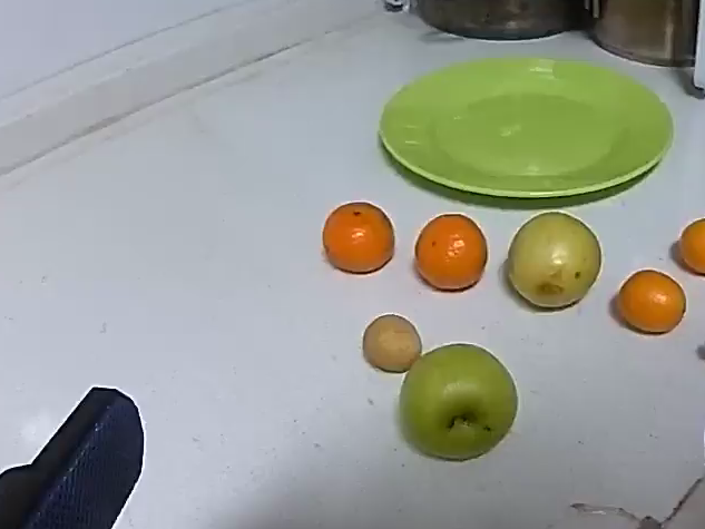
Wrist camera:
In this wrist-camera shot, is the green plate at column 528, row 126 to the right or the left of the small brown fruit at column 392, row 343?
right
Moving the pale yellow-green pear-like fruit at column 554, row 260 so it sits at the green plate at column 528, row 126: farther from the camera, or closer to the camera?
farther
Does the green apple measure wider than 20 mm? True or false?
true
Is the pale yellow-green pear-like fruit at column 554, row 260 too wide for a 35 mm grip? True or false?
true
